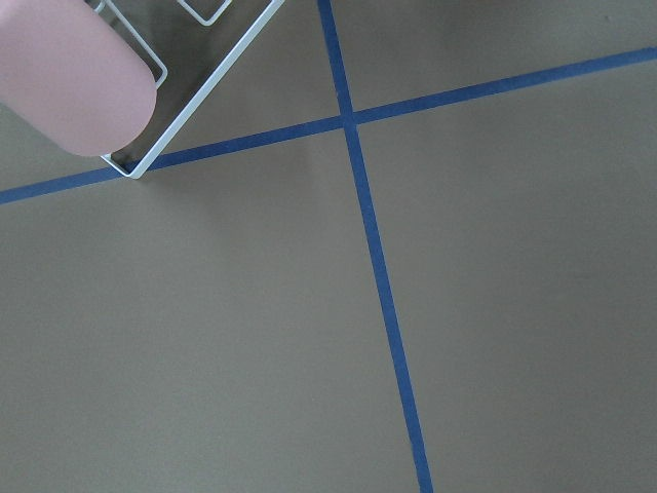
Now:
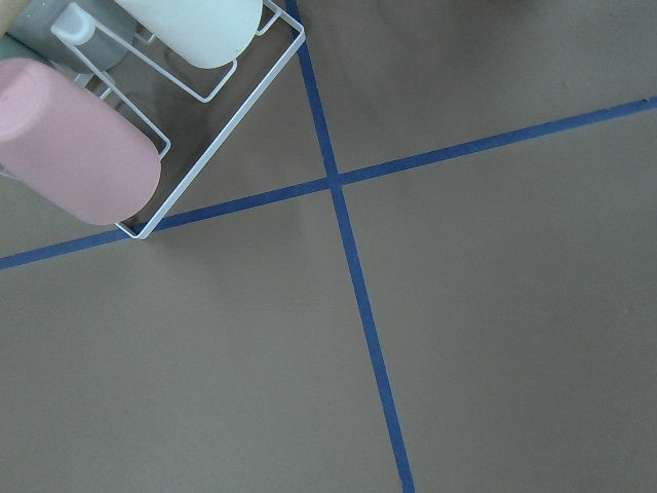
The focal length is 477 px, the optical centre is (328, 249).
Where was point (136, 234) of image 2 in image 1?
[128, 173]
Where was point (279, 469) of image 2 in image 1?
[281, 429]
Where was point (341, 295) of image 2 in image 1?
[352, 245]
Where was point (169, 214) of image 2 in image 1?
[166, 151]
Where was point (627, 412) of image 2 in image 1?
[654, 377]
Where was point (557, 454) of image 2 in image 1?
[578, 419]
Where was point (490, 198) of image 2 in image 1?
[519, 143]
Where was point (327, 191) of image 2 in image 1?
[341, 131]
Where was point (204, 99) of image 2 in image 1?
[206, 21]
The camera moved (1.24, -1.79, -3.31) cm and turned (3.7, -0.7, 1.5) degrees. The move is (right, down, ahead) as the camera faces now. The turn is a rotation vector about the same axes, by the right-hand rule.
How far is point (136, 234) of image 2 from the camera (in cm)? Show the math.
Same point in image 1: (128, 173)
Lens distortion: small
Corrected for the turn = (128, 173) rotated by (-3.7, 0.7, -1.5) degrees = (135, 210)
Disparity in y = 210 - 234 = -24 px
Pixels from centre = 210 - 249 = -39 px
Depth = (focal length · move down - pixels from centre · move ahead) / disparity = (477 · (-1.79) - (-39) · (-3.31)) / (-24) = (-853.83 - 129.09) / (-24) = -982.92 / (-24) = 41.0 cm
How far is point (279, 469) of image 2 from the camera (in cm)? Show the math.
Same point in image 1: (281, 429)
Lens distortion: small
Corrected for the turn = (281, 429) rotated by (-3.7, 0.7, -1.5) degrees = (291, 466)
Disparity in x = 291 - 279 = 12 px
Pixels from centre = 291 - 328 = -37 px
Depth = (focal length · move right - pixels from centre · move ahead) / disparity = (477 · 1.24 - (-37) · (-3.31)) / 12 = (591.48 - 122.47) / 12 = 469.01 / 12 = 39.1 cm
